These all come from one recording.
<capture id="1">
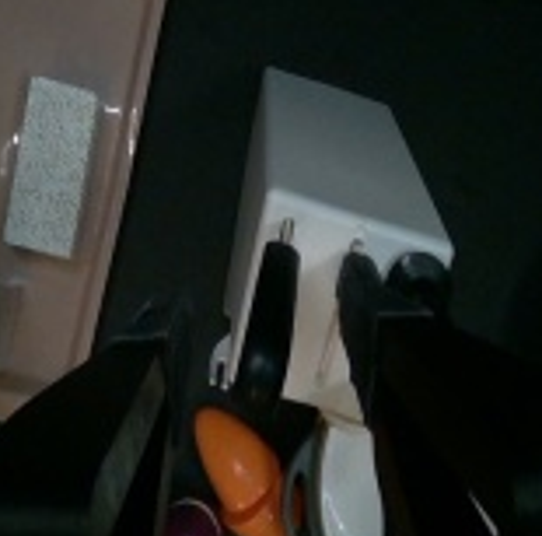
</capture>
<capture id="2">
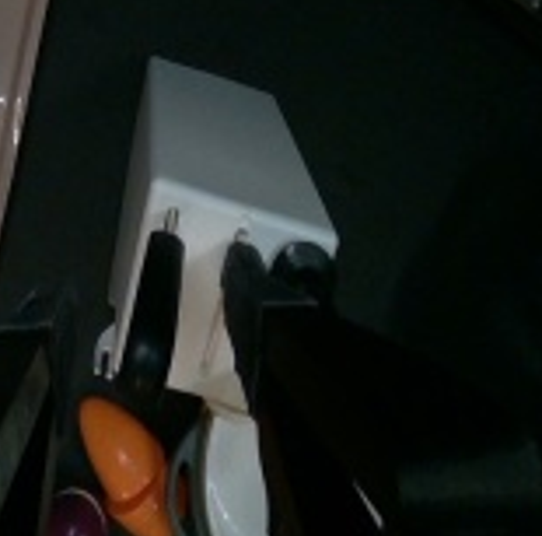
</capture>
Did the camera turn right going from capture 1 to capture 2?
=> yes
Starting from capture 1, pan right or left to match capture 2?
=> right
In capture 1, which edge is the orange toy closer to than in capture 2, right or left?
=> right
